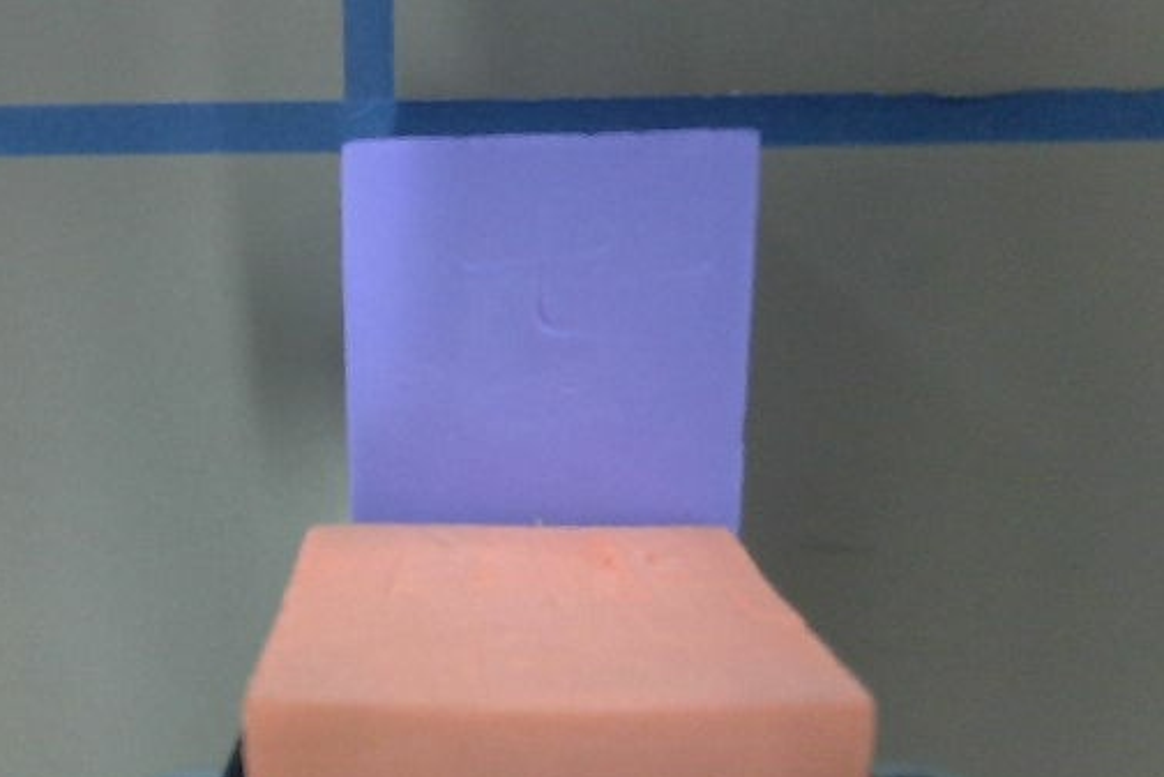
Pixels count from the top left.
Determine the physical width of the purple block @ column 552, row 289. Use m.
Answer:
Around 0.056 meters.
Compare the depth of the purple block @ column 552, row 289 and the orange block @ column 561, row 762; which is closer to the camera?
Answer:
The orange block.
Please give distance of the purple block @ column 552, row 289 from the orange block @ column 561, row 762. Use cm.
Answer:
Around 6.6 centimeters.
